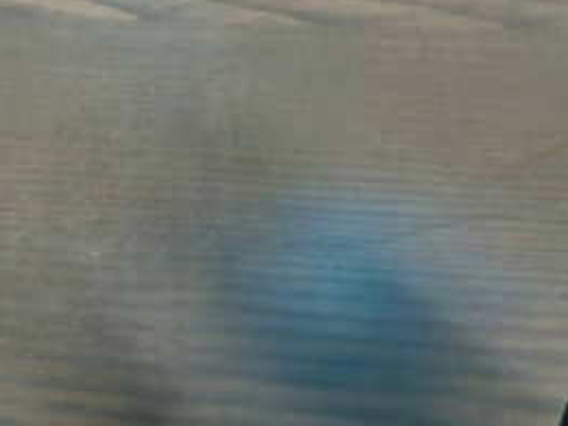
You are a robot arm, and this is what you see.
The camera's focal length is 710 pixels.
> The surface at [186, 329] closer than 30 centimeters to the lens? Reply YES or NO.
YES
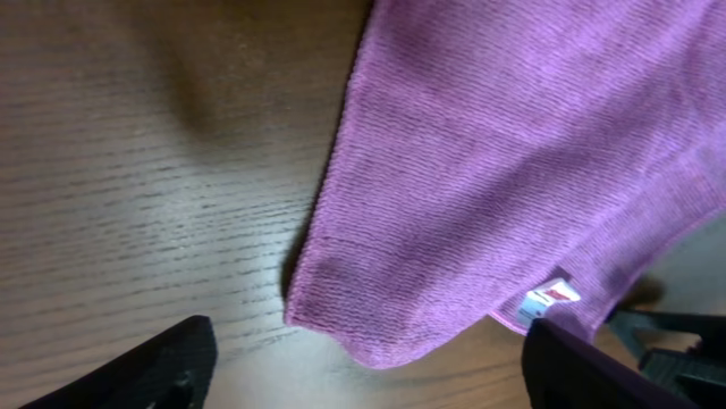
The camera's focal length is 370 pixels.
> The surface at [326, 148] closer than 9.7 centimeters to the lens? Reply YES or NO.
NO
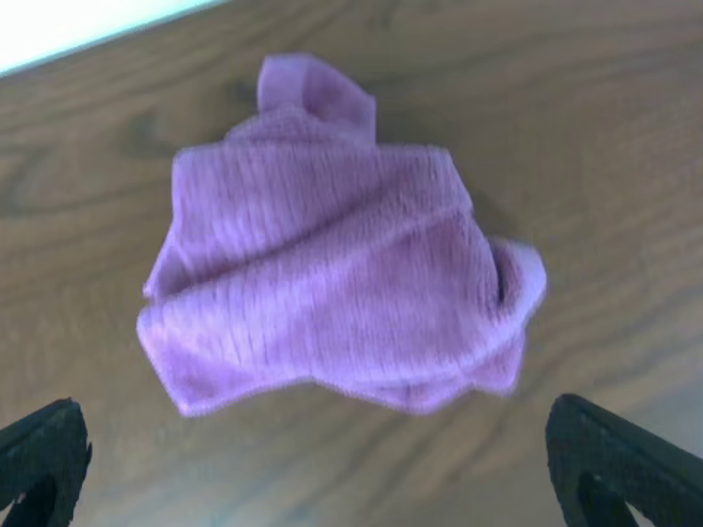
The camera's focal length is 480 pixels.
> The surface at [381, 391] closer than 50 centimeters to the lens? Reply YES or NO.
YES
